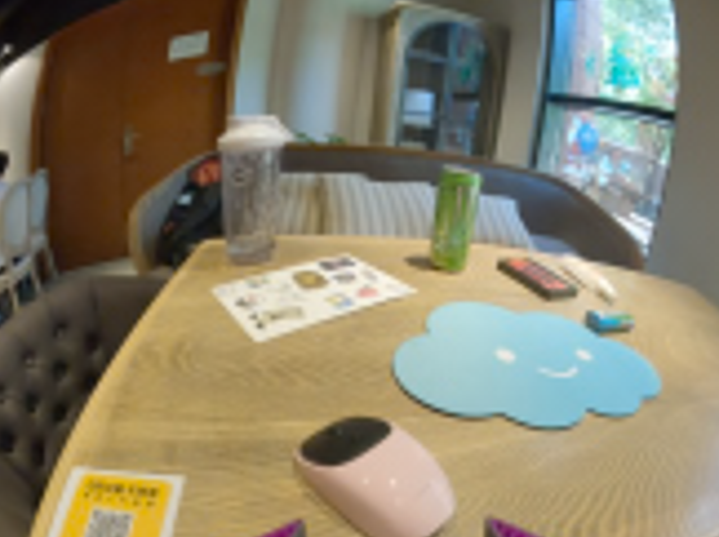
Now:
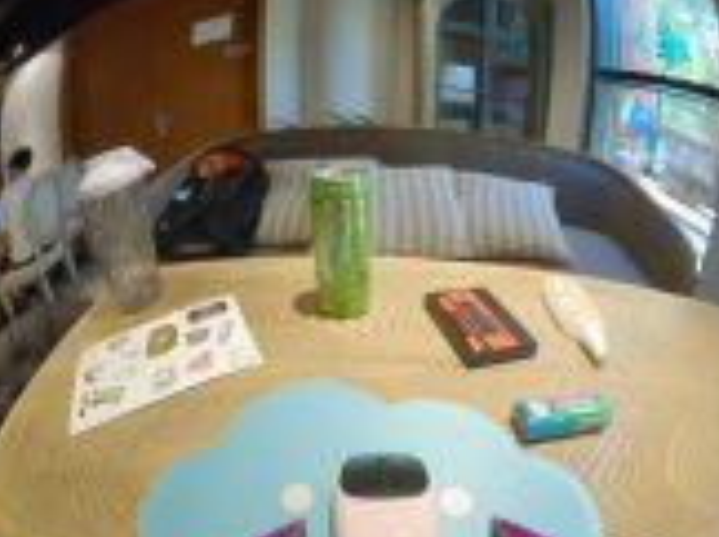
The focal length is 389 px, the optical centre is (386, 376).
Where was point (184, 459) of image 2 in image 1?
[408, 342]
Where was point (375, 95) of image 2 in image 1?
[338, 117]
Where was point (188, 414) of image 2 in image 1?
[385, 320]
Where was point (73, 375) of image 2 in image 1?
[217, 303]
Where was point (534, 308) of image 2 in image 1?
[562, 273]
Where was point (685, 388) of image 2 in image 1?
[665, 318]
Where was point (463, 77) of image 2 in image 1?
[423, 102]
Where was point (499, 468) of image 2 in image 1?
[594, 342]
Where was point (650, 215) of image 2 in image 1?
[601, 221]
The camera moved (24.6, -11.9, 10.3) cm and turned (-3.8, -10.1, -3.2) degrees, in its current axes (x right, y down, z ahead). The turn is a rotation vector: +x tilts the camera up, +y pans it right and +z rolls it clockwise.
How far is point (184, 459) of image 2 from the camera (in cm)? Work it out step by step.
In image 1: (408, 342)
Lens distortion: too large to triangulate
Estimated depth ≈ 26.7 cm
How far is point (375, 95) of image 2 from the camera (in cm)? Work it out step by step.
In image 1: (338, 117)
Lens distortion: too large to triangulate
Estimated depth ≈ 222.8 cm
